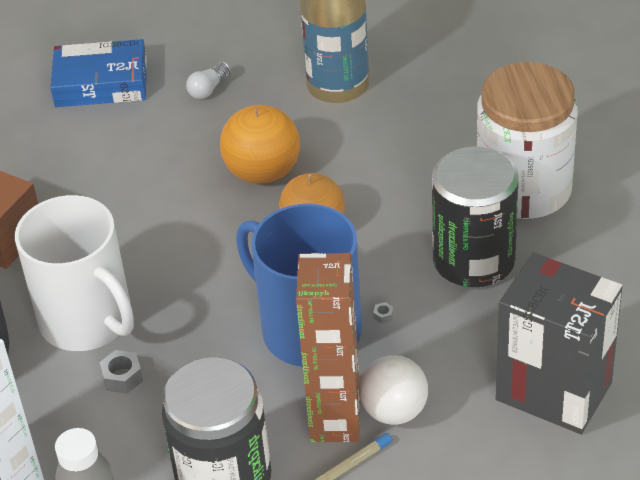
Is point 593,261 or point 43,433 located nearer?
point 43,433

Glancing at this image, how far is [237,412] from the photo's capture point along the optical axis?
1.26m

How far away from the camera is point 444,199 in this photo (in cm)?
141.6

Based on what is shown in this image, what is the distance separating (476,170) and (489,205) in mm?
39

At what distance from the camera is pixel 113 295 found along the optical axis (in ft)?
4.56

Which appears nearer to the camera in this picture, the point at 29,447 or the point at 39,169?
the point at 29,447

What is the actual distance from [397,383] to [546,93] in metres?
0.31

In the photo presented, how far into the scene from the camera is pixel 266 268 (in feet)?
4.47

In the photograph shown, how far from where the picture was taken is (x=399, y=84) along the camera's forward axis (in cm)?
168.2

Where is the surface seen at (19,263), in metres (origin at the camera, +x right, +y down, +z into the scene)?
(-0.277, 0.022, 1.536)

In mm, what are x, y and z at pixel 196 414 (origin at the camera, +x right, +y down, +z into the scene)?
(-93, 132, 1260)

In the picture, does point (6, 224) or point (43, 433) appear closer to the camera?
point (43, 433)

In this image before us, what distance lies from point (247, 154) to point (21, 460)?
1.270 ft

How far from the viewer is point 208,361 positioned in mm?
1296

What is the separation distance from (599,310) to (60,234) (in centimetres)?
48.0

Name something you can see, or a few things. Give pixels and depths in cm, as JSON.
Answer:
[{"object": "box", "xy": [99, 73], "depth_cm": 167.8}, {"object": "nut", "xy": [119, 363], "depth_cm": 143.5}]

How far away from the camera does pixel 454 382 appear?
140.9cm

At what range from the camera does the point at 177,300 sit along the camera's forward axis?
1493 mm
